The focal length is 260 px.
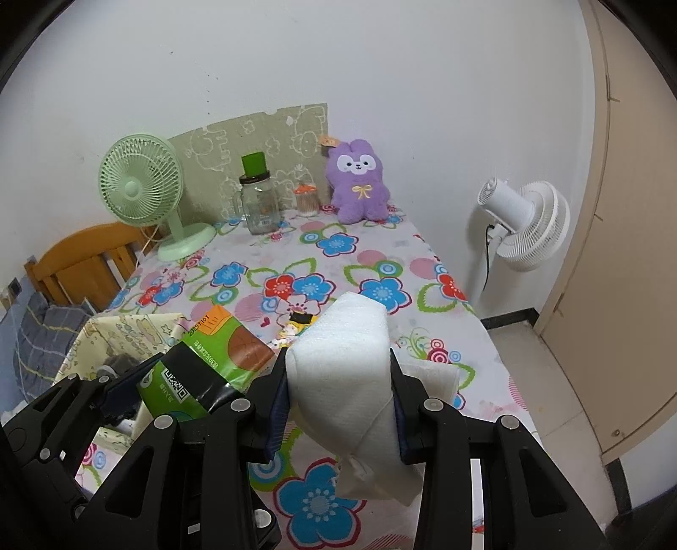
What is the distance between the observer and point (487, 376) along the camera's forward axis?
0.258 m

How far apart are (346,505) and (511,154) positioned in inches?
37.70

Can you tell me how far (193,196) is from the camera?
631mm

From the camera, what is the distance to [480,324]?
1.056 ft

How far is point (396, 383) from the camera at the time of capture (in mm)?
89

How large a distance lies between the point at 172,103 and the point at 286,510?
0.838m

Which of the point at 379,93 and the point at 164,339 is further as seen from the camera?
the point at 379,93

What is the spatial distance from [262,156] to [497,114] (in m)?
0.695

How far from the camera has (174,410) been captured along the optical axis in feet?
0.322

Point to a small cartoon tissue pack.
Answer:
(296, 326)

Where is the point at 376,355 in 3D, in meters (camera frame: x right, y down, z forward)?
(0.015, 0.025, 0.095)

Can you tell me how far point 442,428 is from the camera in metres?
0.064

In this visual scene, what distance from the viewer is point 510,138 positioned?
0.589 m

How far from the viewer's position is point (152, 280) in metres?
0.486

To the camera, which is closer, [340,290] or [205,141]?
[340,290]

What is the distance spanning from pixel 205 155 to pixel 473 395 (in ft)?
2.509

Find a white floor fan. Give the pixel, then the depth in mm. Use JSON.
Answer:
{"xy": [525, 224], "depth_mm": 559}

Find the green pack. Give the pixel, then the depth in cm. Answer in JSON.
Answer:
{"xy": [207, 360], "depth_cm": 11.6}

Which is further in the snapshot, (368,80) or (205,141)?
(205,141)

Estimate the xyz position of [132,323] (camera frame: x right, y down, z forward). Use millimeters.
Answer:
(-249, 40, 244)
